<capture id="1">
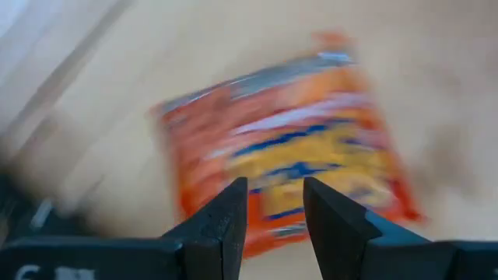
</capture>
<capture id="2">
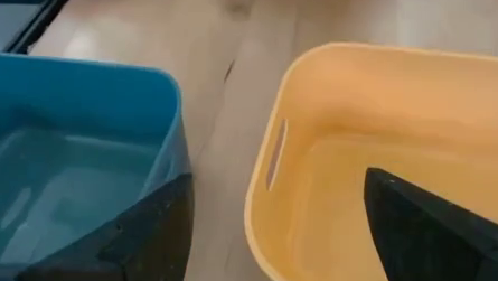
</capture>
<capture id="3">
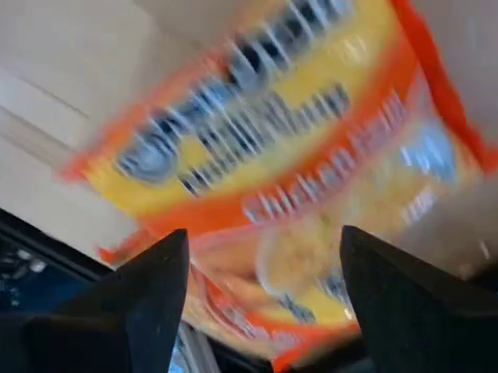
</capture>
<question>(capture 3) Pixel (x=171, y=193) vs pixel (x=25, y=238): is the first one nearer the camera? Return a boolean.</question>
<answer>True</answer>
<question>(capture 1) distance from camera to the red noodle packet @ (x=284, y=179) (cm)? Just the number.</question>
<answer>13.7</answer>
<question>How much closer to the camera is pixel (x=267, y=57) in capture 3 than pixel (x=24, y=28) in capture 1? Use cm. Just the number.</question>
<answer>10.4</answer>
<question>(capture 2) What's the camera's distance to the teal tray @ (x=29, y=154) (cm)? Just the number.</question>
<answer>29.9</answer>
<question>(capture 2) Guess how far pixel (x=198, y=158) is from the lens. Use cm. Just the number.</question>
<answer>28.2</answer>
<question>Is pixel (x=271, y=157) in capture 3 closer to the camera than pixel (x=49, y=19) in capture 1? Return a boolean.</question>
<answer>True</answer>
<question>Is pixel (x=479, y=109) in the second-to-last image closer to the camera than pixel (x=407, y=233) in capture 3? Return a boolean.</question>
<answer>False</answer>
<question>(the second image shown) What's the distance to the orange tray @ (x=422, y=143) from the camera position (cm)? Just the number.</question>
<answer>25.4</answer>
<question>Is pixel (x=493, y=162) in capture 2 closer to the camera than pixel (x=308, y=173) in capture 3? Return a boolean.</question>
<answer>False</answer>
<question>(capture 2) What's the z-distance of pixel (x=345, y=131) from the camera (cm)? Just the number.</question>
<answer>26.4</answer>
